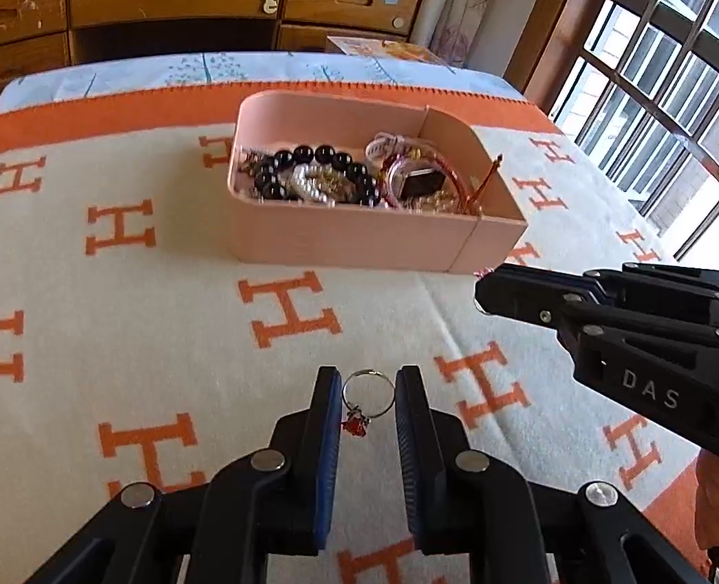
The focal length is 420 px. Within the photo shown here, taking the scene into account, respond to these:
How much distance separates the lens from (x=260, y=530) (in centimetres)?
6.3

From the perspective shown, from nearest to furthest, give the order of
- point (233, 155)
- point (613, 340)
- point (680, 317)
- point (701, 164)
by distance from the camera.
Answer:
point (613, 340), point (680, 317), point (233, 155), point (701, 164)

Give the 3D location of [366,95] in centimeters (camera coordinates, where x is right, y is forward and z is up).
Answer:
(0.7, 40.0, 20.0)

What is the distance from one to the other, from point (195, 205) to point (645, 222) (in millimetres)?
451

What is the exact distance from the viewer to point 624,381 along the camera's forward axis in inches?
4.13

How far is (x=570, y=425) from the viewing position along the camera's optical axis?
0.717 ft

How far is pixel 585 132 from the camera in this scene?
80.5 centimetres

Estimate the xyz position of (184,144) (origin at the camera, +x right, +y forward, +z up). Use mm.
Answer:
(-136, 294, 113)

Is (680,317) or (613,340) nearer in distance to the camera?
(613,340)

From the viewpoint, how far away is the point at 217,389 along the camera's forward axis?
0.623ft

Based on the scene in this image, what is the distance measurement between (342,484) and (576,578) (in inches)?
5.32

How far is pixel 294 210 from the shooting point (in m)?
0.212

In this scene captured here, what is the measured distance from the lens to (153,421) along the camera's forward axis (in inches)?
6.76

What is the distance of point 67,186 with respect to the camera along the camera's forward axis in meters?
0.241

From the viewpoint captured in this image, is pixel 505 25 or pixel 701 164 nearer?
pixel 701 164

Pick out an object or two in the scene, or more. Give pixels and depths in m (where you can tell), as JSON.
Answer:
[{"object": "ring", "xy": [367, 403]}, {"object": "tray", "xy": [364, 238], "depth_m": 0.236}]

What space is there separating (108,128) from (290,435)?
1.056 feet

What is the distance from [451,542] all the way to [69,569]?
0.067 m
